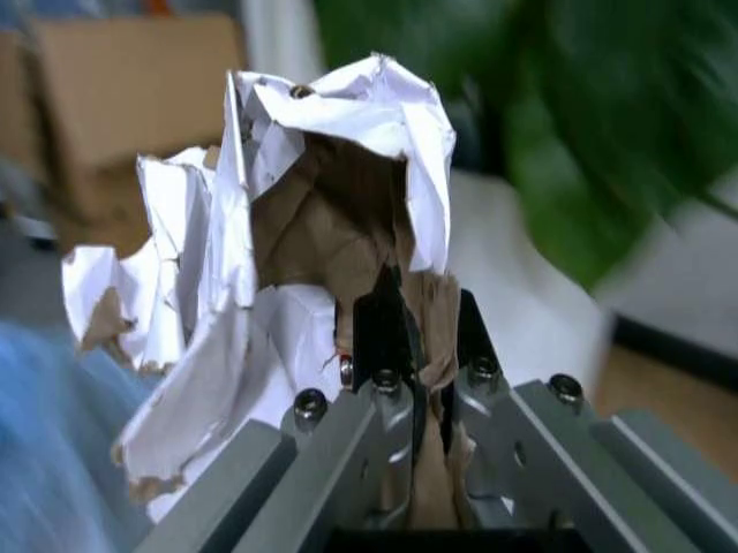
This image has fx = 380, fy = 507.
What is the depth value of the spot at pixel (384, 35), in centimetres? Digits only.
29.7
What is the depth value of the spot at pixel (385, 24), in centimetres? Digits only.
29.7
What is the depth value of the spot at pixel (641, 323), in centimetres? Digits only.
86.9
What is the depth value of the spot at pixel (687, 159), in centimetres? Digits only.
28.4
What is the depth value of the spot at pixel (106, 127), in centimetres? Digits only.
60.8
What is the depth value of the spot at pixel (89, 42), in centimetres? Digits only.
59.8
